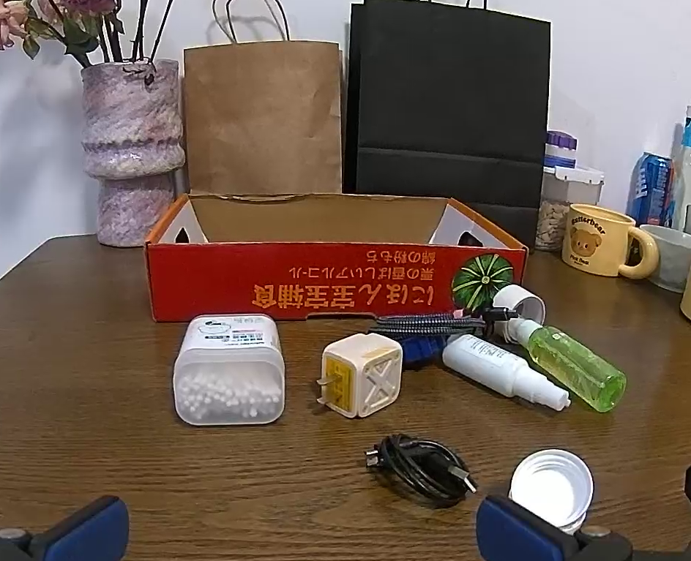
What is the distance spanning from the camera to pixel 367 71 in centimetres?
63.9

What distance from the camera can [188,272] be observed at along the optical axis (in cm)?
43.3

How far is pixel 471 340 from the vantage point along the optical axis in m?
0.381

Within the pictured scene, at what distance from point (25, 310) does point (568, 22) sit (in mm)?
841

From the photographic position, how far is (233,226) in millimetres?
653

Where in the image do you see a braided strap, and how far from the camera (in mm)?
(421, 324), 378 mm

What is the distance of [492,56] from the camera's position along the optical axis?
2.121 feet

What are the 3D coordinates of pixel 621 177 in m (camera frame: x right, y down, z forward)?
(0.471, -0.191, 0.846)

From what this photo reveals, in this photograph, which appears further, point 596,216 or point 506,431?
point 596,216

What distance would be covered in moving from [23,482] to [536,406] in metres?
0.327

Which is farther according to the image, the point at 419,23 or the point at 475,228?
the point at 419,23

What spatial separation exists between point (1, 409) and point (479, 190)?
59.8 centimetres

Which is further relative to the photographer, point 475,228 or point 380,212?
point 380,212

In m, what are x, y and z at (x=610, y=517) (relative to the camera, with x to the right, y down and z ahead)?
(0.145, 0.121, 0.249)

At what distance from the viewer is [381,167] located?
675 millimetres

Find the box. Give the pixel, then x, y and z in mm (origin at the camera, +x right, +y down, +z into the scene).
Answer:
(307, 298), at (-31, 15, 457)

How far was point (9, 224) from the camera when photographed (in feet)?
2.407

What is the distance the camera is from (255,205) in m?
0.648

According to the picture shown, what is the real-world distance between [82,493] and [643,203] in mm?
895
